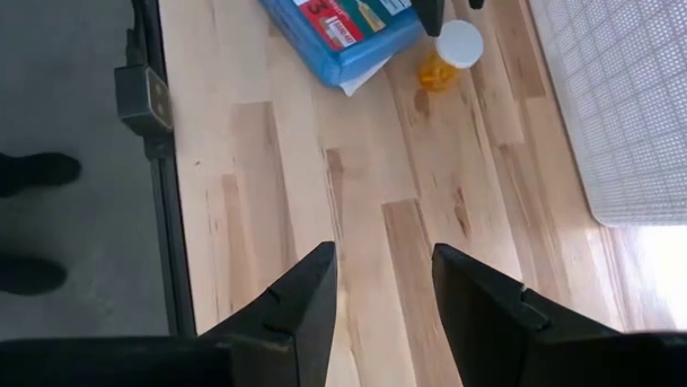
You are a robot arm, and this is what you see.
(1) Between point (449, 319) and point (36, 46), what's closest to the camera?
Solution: point (449, 319)
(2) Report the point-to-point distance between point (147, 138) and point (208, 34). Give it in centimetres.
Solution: 12.3cm
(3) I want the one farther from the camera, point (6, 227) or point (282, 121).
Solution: point (6, 227)
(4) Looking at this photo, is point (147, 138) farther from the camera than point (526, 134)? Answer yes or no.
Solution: no
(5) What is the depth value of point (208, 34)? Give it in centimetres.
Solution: 36.9cm
